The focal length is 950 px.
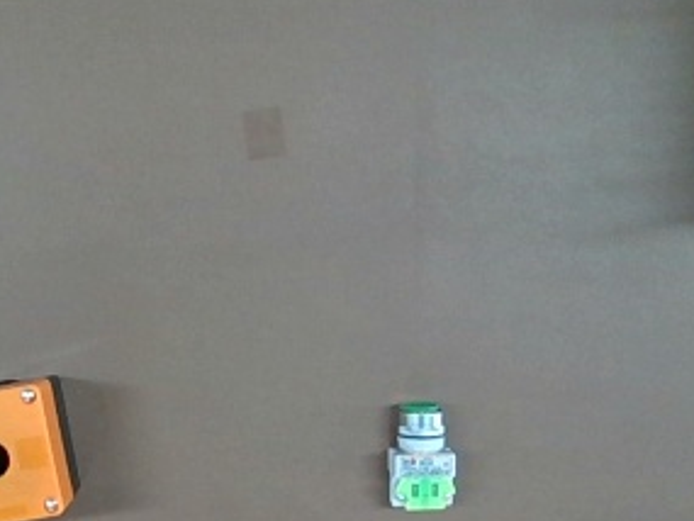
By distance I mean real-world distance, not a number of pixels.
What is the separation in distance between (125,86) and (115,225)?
3.30 inches

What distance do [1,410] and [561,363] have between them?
0.344 metres

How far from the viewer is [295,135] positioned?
0.592 m

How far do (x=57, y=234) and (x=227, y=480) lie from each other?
0.187m

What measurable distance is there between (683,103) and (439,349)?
0.687ft

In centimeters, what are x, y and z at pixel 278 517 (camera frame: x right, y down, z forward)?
(-4.3, 16.4, 58.7)

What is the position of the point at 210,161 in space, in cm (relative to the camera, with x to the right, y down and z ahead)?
(-8.5, -5.9, 58.6)

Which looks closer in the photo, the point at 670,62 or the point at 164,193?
the point at 164,193

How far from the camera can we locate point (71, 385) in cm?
57.2

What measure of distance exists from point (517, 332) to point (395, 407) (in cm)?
8.9

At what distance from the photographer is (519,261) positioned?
609 millimetres

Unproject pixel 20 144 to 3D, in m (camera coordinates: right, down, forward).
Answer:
(-0.200, -0.071, 0.571)

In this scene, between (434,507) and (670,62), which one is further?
(670,62)

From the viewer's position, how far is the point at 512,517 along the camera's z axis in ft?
1.987

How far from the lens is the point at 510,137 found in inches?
23.99

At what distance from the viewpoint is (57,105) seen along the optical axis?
575 millimetres

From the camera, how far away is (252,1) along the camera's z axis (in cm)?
59.1

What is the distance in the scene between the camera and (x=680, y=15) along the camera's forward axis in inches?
24.55

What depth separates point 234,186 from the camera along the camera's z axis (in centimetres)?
58.7

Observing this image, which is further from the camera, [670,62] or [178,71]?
[670,62]

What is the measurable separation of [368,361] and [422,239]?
3.23 inches
